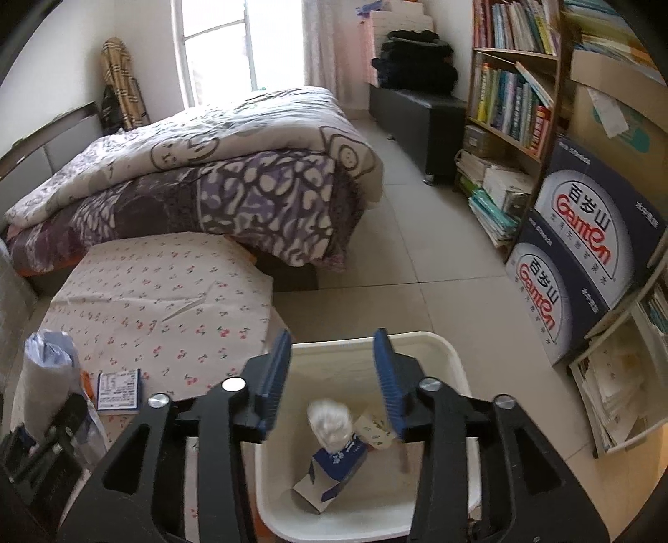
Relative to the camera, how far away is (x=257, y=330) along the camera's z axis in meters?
0.30

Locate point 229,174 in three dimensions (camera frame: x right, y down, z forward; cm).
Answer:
(-19.9, -18.8, 43.7)

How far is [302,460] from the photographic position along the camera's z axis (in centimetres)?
32.6

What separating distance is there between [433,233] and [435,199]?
0.25 meters

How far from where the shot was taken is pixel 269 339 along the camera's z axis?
308mm

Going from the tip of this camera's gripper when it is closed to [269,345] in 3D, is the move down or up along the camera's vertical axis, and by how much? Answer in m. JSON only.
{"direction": "down", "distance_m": 0.051}

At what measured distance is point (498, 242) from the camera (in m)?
0.69

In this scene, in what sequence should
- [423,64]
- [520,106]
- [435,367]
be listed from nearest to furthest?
[435,367]
[520,106]
[423,64]

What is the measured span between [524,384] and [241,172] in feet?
2.51

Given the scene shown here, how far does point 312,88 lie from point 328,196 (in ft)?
4.01

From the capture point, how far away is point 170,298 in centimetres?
32.8

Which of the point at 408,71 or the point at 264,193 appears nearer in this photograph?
the point at 264,193

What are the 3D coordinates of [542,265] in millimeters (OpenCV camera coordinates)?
(537, -22, 504)

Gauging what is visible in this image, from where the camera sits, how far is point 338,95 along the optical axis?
1.85m

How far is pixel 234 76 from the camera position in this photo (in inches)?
68.61

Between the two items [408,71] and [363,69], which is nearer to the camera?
[408,71]

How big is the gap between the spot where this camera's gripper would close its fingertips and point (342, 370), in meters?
0.20

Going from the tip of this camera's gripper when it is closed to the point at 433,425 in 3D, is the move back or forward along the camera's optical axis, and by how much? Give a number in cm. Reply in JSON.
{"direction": "back", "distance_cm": 7.1}

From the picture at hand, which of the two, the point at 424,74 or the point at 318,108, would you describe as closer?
the point at 318,108

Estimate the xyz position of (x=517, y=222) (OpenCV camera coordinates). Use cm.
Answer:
(55.5, -15.5, 62.3)

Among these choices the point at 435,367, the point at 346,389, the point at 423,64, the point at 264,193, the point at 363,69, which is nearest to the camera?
the point at 435,367

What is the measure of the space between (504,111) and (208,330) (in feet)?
3.33

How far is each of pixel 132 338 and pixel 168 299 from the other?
0.08m

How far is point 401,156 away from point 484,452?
1.49m

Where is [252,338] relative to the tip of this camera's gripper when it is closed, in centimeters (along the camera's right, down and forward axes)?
(-9.7, 4.0, 15.9)

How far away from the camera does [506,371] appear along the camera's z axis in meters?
0.47

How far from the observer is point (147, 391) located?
0.23 meters
